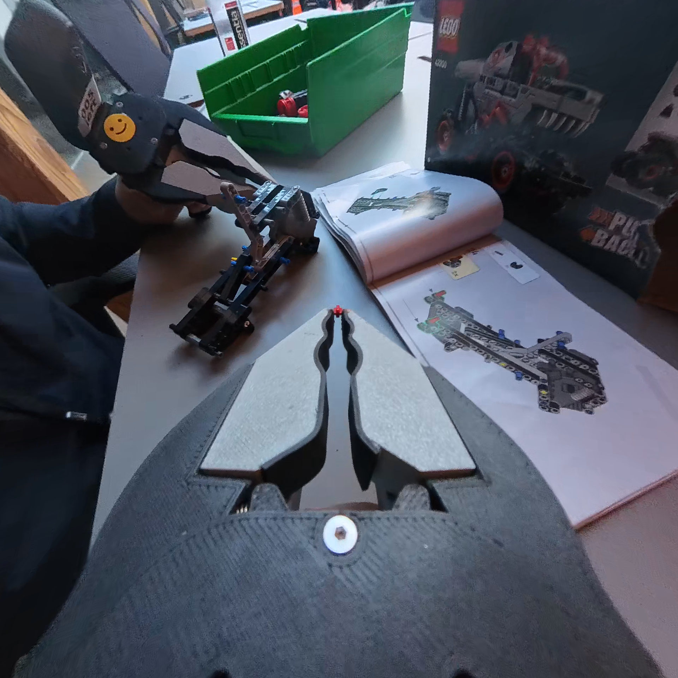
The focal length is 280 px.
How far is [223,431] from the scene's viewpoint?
73mm

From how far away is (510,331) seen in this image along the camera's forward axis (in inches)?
7.85

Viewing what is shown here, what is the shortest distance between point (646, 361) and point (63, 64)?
1.354ft

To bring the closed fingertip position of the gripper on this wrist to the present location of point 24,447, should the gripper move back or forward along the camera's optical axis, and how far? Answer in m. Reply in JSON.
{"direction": "forward", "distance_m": 0.066}

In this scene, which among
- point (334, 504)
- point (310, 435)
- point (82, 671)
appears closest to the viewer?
point (82, 671)

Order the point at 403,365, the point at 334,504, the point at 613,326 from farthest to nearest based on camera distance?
the point at 613,326
the point at 334,504
the point at 403,365

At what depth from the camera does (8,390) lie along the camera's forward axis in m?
0.22

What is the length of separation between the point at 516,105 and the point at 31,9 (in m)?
0.32

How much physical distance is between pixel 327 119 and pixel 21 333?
16.35 inches

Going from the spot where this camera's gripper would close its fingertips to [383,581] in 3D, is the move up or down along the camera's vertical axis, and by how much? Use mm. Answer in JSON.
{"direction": "down", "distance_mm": 52}

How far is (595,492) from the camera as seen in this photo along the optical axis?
0.459ft

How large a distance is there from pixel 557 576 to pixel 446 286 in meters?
0.20

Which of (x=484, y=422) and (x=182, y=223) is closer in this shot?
(x=484, y=422)

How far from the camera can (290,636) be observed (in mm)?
39

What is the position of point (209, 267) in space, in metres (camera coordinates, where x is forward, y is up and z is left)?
(0.307, 0.077, 0.139)

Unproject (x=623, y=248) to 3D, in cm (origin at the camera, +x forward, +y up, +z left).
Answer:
(19.2, 6.1, -19.2)

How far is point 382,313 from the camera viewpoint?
0.23 m

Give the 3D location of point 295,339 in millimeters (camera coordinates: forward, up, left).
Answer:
(109, 0, 17)

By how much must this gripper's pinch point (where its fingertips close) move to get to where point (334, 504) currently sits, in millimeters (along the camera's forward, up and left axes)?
(5, -106, 2)

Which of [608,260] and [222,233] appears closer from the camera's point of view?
[608,260]

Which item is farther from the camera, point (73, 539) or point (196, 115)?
point (196, 115)

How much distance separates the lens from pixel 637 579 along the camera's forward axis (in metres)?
0.12

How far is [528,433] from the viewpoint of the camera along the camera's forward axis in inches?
6.30

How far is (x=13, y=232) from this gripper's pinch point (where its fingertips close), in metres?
0.44

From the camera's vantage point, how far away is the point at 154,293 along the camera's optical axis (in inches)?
11.65

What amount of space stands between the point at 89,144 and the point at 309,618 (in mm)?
367

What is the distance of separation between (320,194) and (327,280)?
0.13 meters
